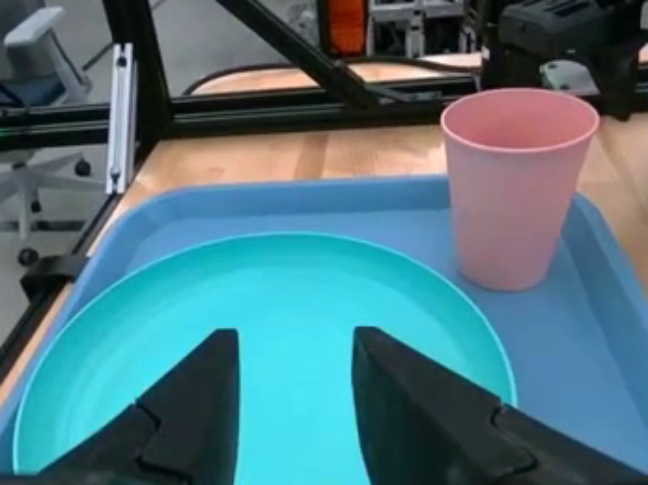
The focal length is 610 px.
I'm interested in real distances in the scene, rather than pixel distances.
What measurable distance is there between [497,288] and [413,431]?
341mm

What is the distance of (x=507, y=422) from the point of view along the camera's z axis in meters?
0.07

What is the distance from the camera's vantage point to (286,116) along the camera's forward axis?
2.021 feet

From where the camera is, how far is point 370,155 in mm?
568

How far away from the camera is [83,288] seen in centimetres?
40.8

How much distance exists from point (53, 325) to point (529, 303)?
0.30m

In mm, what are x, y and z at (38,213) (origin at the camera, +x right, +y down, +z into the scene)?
(-1007, -102, 2012)

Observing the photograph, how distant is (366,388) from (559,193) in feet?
0.95

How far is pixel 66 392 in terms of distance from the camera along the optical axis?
324mm

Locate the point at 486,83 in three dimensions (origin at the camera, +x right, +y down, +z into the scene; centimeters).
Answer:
(15.2, -15.3, 60.8)

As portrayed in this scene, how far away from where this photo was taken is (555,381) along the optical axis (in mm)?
345

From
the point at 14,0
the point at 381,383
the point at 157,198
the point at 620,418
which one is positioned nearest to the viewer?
the point at 381,383

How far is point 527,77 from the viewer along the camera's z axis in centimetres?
57.1

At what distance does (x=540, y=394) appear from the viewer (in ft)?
1.11

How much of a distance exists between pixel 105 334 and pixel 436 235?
24.6cm

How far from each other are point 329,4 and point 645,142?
2.09m

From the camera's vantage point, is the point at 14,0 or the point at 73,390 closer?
the point at 73,390

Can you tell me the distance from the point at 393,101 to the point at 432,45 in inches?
70.54

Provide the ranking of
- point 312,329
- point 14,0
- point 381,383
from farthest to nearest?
point 14,0 > point 312,329 > point 381,383

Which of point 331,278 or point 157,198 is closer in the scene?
point 331,278

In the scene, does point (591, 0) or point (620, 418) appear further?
point (591, 0)

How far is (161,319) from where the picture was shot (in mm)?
388

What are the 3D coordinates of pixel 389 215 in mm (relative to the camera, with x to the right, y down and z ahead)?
(49, -21, 486)
